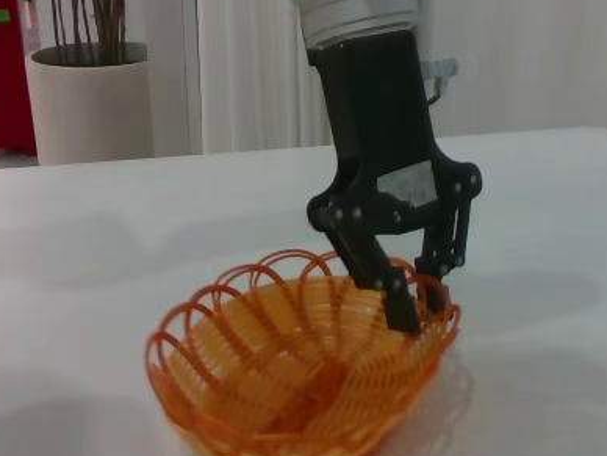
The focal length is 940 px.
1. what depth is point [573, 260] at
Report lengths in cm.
Estimated at 59.8 cm.
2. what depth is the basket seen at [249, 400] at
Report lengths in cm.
Estimated at 43.2 cm.
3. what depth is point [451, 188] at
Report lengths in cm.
Estimated at 41.4 cm.
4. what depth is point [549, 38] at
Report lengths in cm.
Estimated at 107.0 cm.
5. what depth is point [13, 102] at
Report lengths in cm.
Estimated at 311.3 cm.
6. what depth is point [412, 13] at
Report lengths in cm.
Estimated at 39.8 cm.
